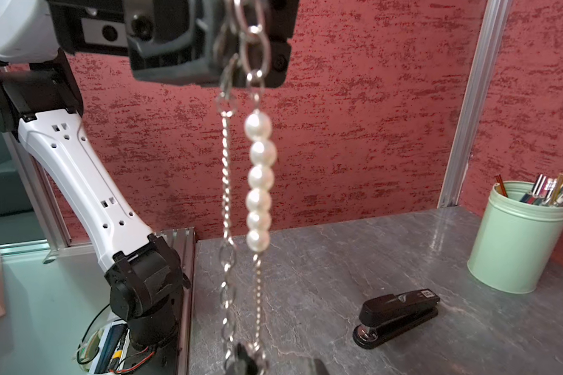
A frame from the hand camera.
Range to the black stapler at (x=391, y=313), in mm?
About 404 mm

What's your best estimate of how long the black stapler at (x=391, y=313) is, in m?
About 0.143 m

